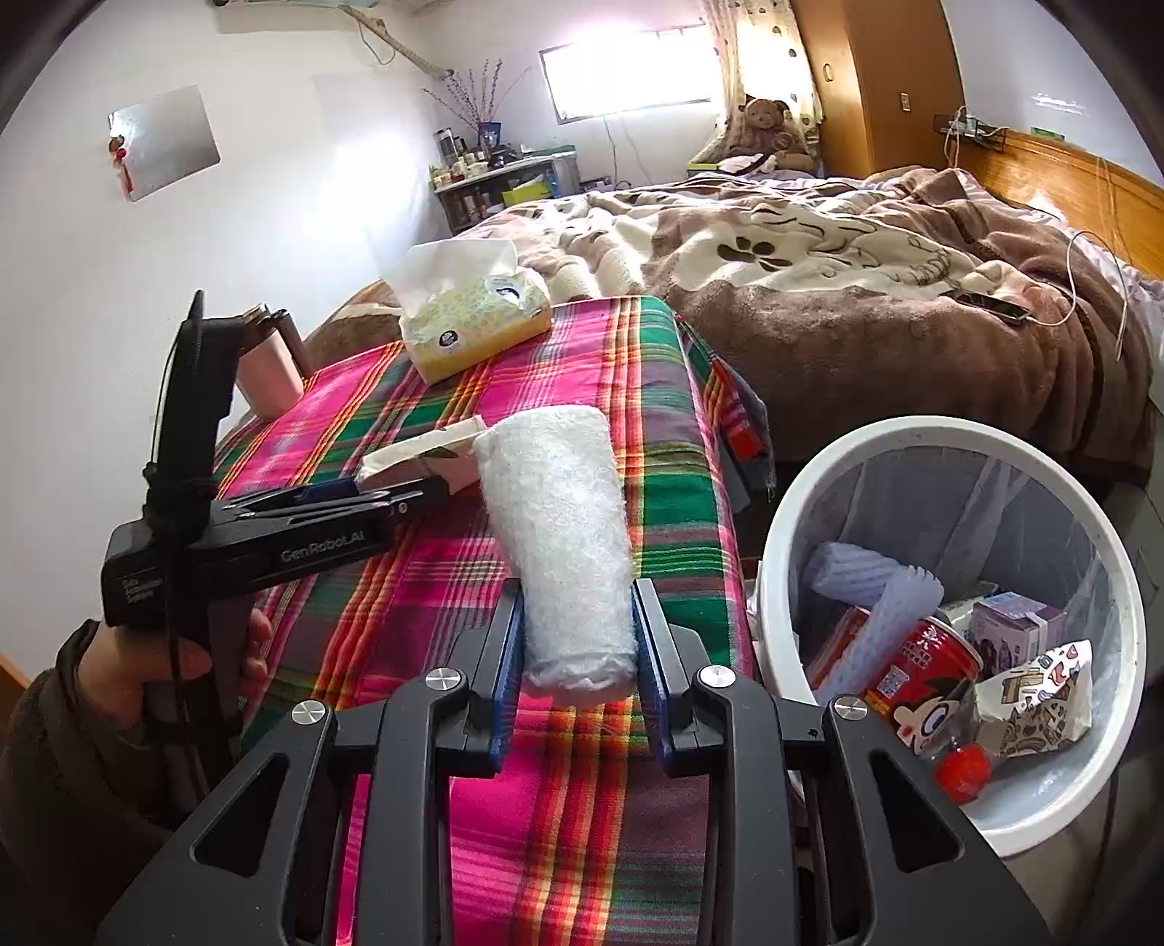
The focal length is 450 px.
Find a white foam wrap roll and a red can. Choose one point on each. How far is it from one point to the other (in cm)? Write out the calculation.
White foam wrap roll: at (564, 538), depth ≈ 11.5 cm
Red can: at (921, 676), depth ≈ 13.7 cm
Offset across the image ≈ 17.0 cm
Depth offset = 13.7 − 11.5 = 2.2 cm
Straight-line distance = √(offset across the image² + depth offset²) = √(17.0² + 2.2²) = 17.1 cm
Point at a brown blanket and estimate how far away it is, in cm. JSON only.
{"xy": [873, 305], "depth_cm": 45.1}
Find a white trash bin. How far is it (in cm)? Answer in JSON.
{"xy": [786, 524], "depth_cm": 18.8}
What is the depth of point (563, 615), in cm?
10.1
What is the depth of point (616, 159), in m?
2.10
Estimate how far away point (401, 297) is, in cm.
36.1
